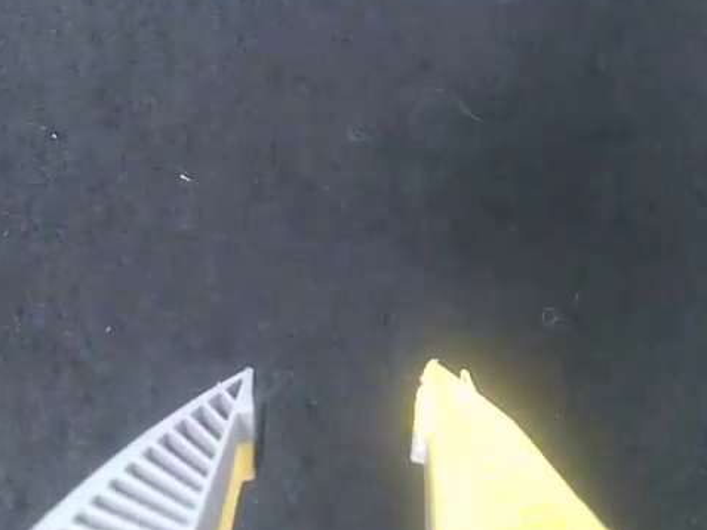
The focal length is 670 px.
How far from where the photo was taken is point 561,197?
251 millimetres

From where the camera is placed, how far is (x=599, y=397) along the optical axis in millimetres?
255

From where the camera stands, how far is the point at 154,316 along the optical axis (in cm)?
23.7

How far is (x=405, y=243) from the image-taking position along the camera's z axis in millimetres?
245

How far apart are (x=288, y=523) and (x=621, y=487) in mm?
127

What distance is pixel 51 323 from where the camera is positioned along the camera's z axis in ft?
0.76

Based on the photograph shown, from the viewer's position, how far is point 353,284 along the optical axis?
0.24 m

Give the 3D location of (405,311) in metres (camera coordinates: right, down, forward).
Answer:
(0.019, 0.017, 0.247)

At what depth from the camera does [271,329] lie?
0.24 metres

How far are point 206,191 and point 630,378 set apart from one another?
0.17 m

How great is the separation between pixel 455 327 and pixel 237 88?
0.381 feet

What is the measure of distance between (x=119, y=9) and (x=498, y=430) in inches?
7.70

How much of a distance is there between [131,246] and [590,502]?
195 mm

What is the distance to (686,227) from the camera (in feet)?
0.84

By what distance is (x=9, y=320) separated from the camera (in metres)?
0.23

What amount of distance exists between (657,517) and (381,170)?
16.9 cm

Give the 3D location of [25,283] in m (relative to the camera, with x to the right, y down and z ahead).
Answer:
(-0.114, 0.006, 0.232)

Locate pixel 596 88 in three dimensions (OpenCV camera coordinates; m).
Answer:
(0.088, -0.064, 0.250)
